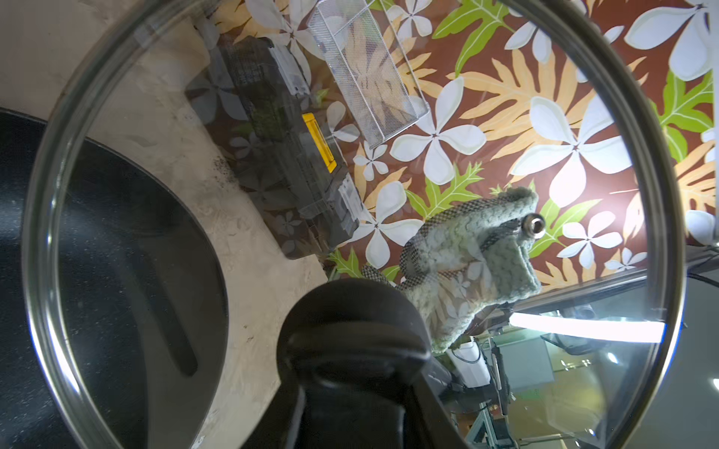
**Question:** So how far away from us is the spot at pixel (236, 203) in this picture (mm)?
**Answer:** Roughly 508 millimeters.

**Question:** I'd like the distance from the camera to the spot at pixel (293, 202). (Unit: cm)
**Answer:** Roughly 52.2 centimeters.

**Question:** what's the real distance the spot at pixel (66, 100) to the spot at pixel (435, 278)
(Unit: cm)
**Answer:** Roughly 25.1 centimeters.

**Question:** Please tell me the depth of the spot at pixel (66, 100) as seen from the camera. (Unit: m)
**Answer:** Roughly 0.102 meters.

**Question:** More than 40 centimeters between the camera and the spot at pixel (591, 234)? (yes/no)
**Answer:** Yes.

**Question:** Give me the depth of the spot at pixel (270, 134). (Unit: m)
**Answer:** Roughly 0.473 meters.

